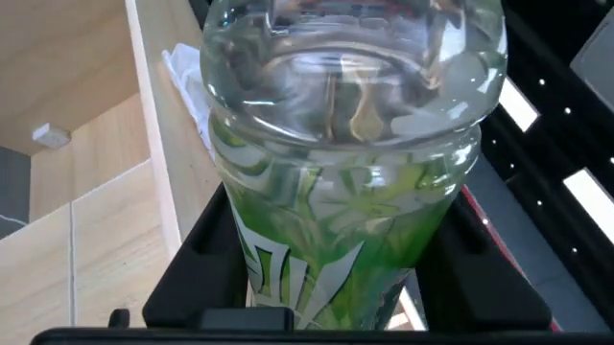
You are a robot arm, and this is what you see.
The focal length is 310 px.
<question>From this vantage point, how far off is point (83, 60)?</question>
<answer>I'd estimate 1011 mm.</answer>
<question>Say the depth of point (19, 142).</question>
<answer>About 1161 mm from the camera.</answer>
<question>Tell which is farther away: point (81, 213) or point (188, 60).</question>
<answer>That would be point (188, 60).</answer>
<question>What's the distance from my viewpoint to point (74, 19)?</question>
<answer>It's about 910 mm away.</answer>
